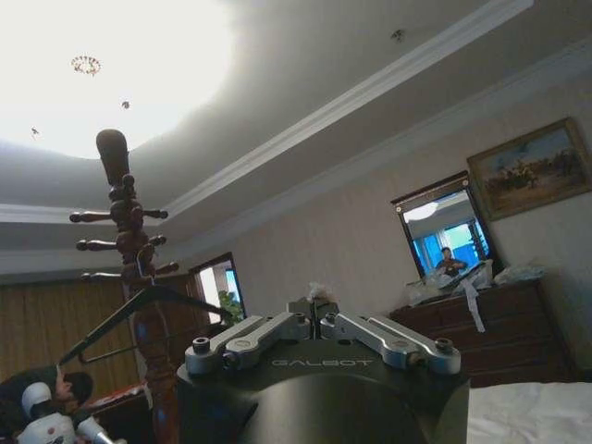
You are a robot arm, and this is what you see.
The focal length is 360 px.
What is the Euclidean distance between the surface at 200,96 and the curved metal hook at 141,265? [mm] 1719 mm.
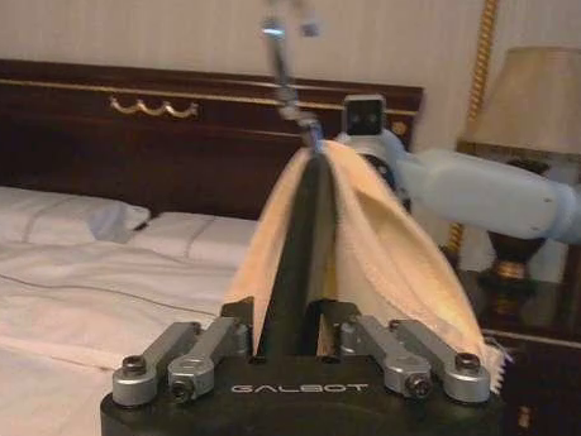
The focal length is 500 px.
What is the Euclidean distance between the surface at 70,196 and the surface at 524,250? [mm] 1647 mm.
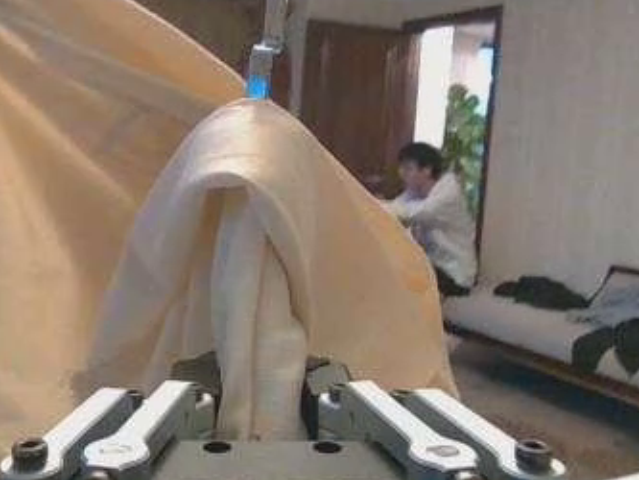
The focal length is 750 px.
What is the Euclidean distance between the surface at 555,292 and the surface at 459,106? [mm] 1543 mm.
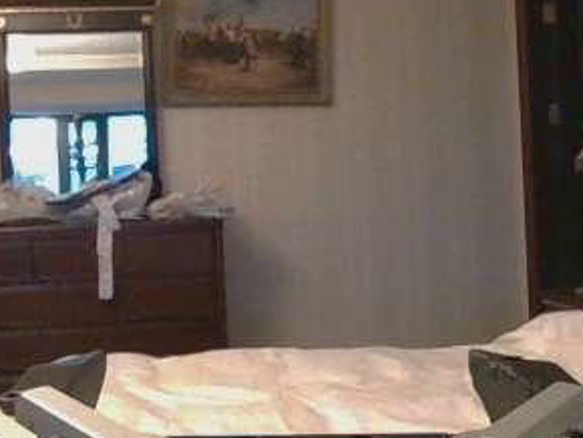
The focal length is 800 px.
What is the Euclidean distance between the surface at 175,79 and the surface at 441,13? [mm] 1379 mm.
